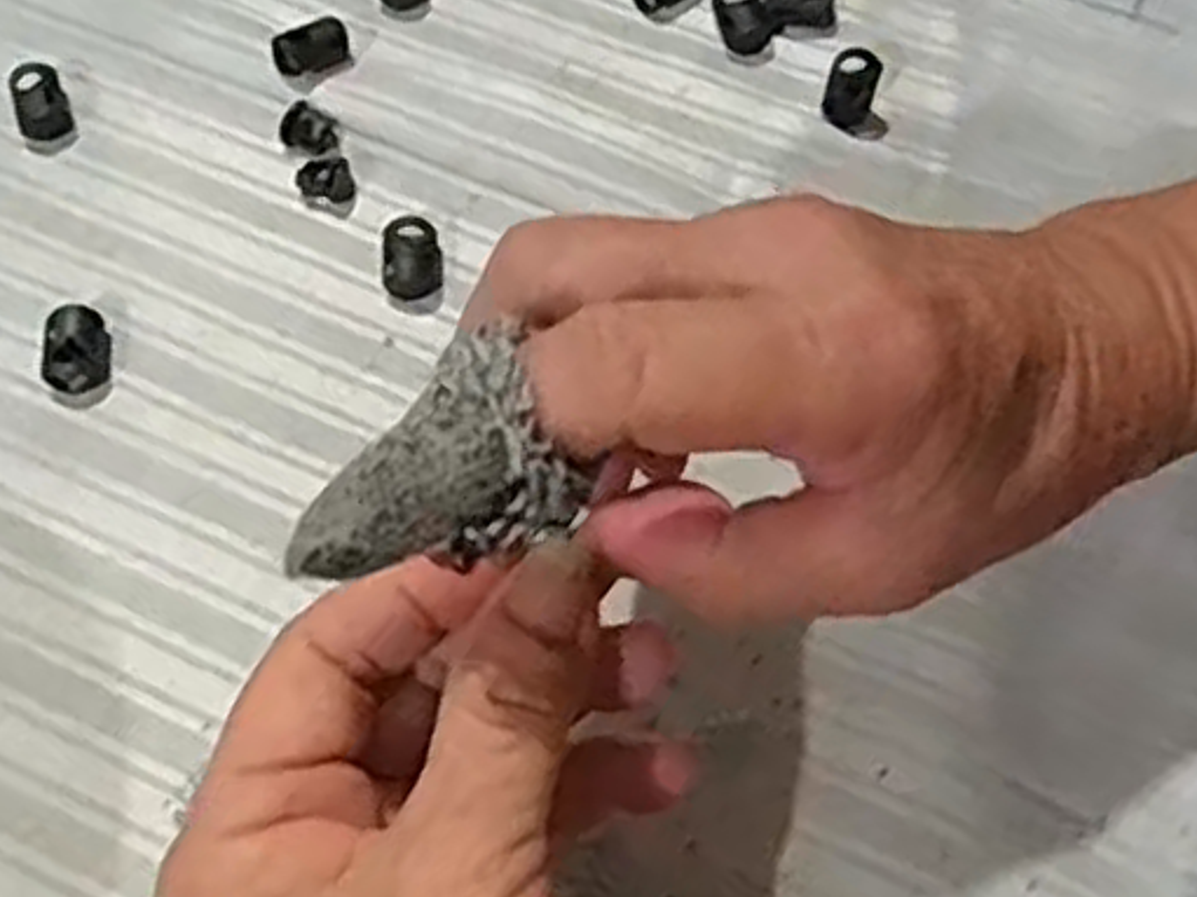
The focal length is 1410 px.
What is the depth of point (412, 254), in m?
0.357
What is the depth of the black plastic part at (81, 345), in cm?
34.3
